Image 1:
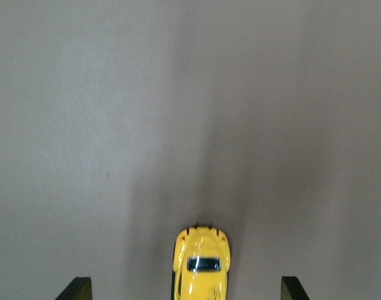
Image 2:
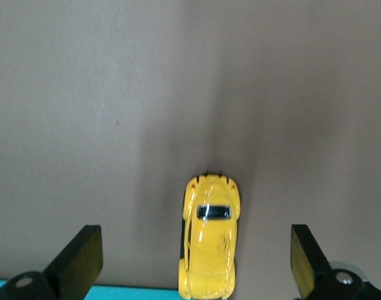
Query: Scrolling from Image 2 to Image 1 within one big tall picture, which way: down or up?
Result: up
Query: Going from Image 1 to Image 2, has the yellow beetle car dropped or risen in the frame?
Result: risen
